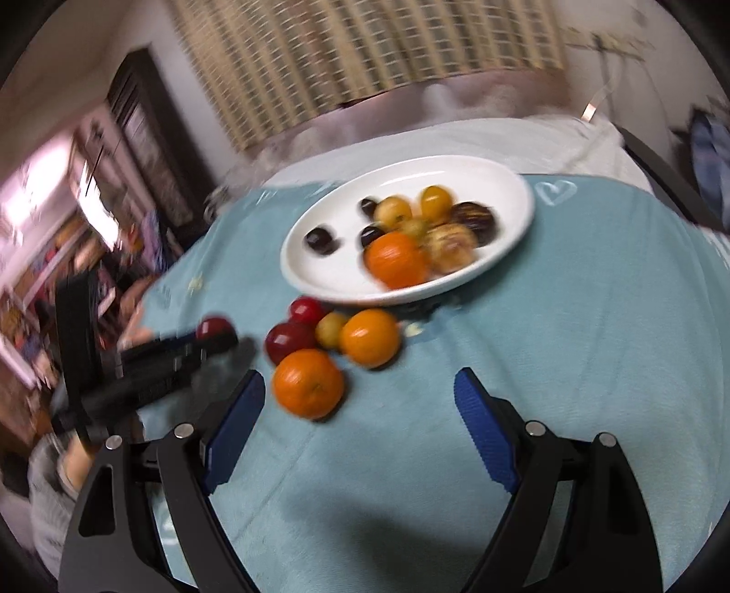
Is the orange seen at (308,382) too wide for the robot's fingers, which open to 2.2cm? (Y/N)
Y
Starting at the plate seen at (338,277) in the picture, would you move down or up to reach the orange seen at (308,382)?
down
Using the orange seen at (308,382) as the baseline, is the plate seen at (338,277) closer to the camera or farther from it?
farther
